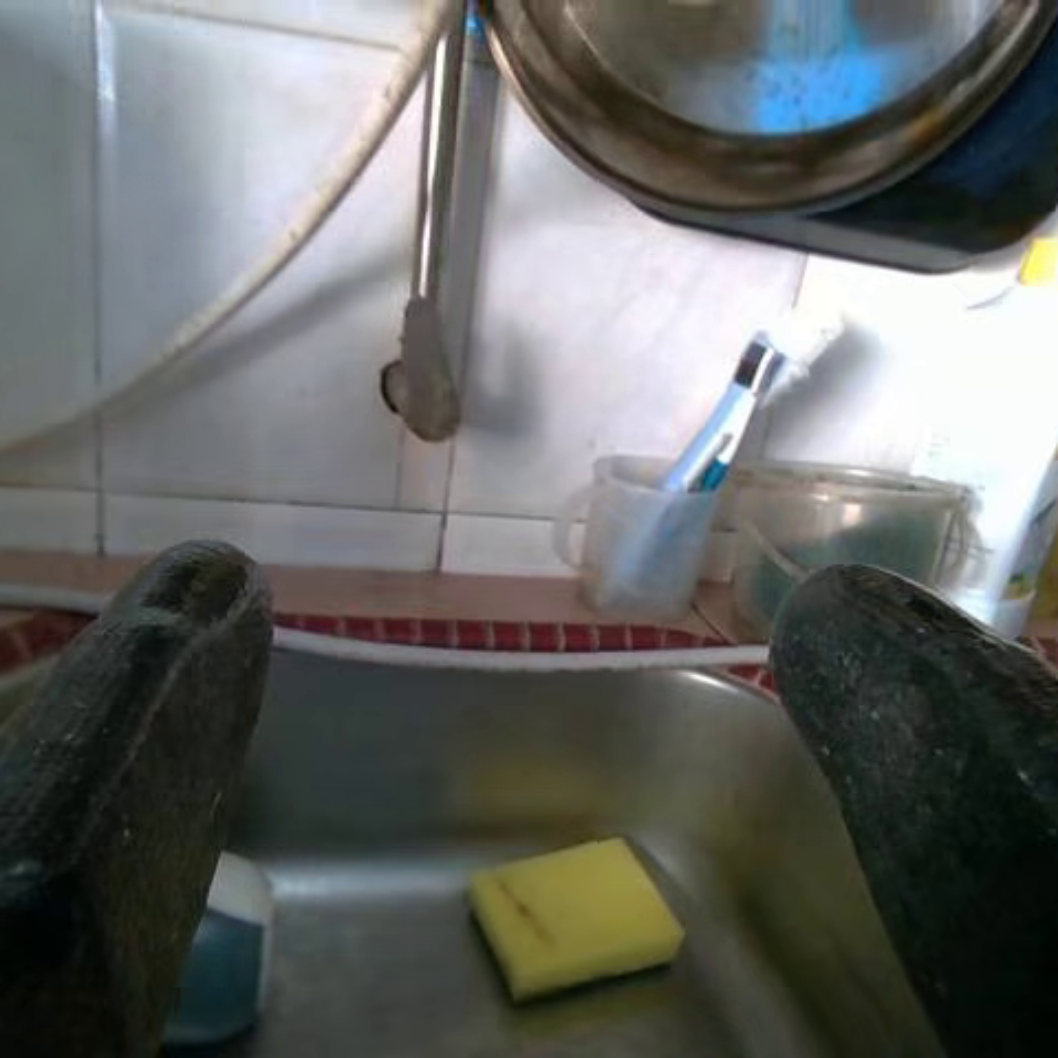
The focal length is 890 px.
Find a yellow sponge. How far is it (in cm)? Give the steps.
Location: (571, 915)
Opposite edges: (490, 938), (658, 895)
Span in pixels = √((658 - 490)² + (938 - 895)²) = 173 px
Actual span ≈ 9.4 cm
Distance from the camera = focal length · actual span / span in pixels = 890 · 9.4 / 173 = 48.4 cm
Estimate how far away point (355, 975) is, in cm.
43.7
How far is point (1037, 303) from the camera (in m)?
0.457
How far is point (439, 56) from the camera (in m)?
0.406
